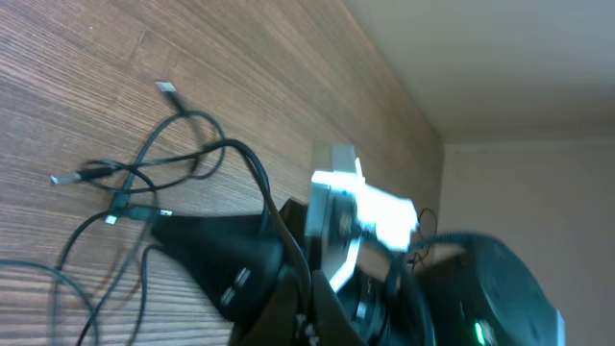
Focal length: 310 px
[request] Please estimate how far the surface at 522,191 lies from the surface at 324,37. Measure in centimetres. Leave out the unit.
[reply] 75.1
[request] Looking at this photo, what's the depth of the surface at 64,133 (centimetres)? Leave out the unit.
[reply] 24.8
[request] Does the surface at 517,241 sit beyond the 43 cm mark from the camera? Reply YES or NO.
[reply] YES
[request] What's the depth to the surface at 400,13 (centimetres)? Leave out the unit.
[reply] 58.4
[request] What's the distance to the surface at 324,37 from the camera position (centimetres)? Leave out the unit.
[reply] 52.0
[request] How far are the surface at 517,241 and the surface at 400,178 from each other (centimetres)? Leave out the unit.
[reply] 41.6
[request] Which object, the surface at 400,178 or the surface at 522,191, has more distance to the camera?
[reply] surface at 522,191
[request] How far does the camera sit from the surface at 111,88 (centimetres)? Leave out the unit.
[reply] 27.5
